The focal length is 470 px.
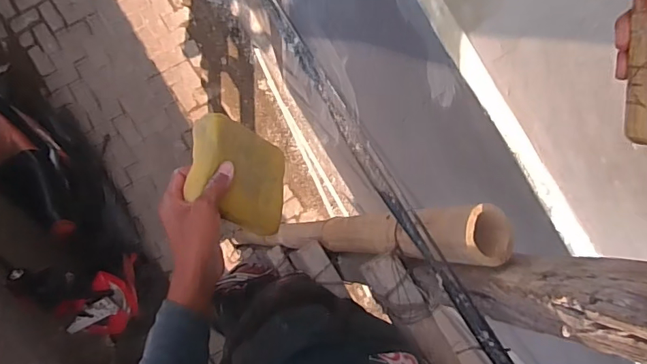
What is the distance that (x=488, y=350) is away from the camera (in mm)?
407

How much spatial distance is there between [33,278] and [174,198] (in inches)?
78.80

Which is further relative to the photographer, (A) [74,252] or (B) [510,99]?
(A) [74,252]

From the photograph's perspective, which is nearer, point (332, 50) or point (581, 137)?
point (581, 137)

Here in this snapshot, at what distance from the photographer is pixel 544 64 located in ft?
2.028

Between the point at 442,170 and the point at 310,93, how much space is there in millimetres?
1328

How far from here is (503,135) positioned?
30.48 inches

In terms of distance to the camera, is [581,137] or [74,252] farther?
[74,252]

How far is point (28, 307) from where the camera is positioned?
2.035 meters

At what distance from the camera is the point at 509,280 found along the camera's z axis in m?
0.386

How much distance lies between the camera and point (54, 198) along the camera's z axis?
231.6 cm

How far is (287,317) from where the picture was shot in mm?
621

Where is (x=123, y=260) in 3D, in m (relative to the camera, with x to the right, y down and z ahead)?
(-1.097, 0.428, 2.604)

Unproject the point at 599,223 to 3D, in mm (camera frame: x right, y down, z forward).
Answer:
(417, 63, 716)

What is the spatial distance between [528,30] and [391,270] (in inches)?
14.07

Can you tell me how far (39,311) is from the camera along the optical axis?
2.091 metres

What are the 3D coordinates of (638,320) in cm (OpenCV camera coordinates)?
(18.3, 8.1, 27.6)

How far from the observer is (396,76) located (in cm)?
109.8

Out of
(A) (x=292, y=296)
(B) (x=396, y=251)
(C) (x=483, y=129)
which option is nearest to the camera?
(B) (x=396, y=251)

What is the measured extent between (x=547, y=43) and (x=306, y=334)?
46.3 cm

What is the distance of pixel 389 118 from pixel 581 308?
102.5 cm

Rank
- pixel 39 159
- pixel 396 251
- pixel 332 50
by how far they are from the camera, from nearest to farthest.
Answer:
pixel 396 251 → pixel 332 50 → pixel 39 159

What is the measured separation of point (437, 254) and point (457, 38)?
0.473m
